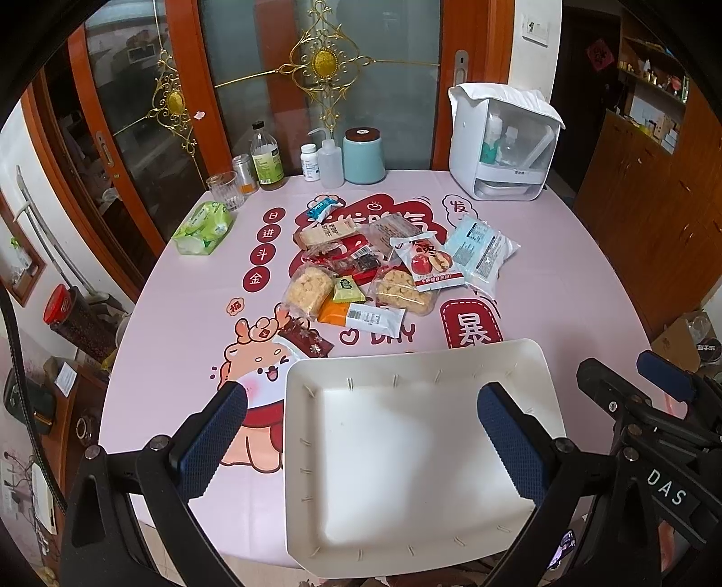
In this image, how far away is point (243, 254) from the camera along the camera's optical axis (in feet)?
1.75

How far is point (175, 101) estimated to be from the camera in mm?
500

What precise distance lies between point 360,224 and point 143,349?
1.692 feet

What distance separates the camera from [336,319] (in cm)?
42.0

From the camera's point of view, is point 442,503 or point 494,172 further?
point 494,172

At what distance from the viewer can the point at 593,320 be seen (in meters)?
0.41

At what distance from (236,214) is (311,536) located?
0.68m

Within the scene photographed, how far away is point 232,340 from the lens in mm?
419

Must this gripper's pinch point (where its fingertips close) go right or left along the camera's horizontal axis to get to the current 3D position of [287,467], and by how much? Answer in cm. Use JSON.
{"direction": "left", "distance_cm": 7.1}

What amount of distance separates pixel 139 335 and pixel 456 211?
0.74 metres

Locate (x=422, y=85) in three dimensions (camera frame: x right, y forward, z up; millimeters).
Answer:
(166, 544, 578)

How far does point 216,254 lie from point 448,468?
584 millimetres

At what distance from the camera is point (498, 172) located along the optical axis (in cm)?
53.5

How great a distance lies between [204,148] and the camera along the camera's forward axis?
617mm

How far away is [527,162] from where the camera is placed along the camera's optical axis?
52.5 centimetres

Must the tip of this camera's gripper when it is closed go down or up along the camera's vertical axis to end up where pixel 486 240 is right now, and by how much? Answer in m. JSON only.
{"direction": "up", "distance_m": 0.156}

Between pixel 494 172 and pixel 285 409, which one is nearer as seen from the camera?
pixel 285 409

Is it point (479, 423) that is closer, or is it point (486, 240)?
point (479, 423)

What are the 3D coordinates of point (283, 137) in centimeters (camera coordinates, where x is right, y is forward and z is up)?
(-21.2, 65.3, 47.3)

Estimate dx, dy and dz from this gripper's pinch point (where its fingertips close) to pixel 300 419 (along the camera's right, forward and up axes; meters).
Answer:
(-0.071, 0.181, -0.101)

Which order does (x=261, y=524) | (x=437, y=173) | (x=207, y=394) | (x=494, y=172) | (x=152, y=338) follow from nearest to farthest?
(x=261, y=524) < (x=207, y=394) < (x=152, y=338) < (x=494, y=172) < (x=437, y=173)

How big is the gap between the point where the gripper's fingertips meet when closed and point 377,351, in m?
0.27

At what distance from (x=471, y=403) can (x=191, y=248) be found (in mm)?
620

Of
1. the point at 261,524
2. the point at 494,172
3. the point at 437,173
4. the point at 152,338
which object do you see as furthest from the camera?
the point at 437,173

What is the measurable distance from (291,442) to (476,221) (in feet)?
1.61

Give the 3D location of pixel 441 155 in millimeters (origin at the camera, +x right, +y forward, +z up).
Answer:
(240, 695, 438)

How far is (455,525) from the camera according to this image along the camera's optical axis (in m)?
0.25
